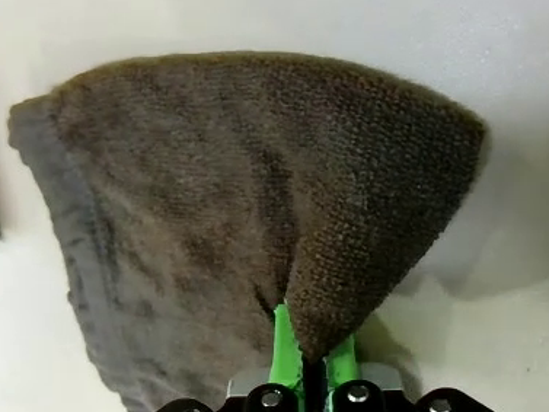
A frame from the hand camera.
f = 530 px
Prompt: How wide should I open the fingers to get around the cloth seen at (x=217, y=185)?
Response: Somewhere near 3 inches.

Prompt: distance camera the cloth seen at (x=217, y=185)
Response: Approximately 6 inches.

